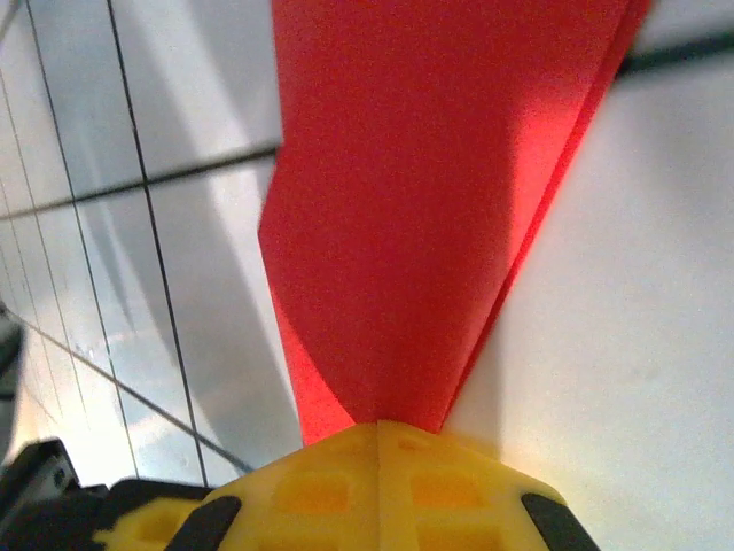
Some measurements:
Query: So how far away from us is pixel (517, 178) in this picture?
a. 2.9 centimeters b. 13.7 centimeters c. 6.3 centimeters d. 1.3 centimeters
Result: c
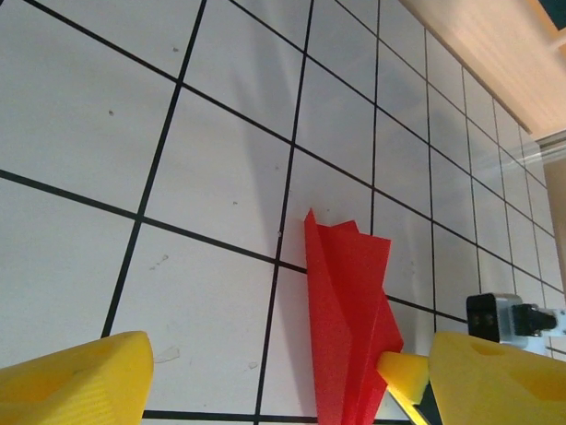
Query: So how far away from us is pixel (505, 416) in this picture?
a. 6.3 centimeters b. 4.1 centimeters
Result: a
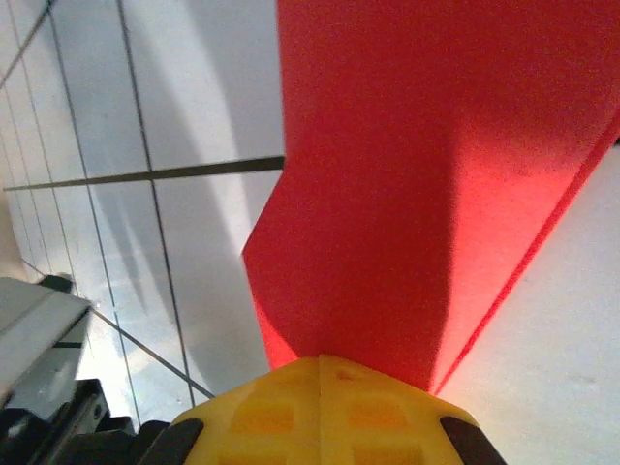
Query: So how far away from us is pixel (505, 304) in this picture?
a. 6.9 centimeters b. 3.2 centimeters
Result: a
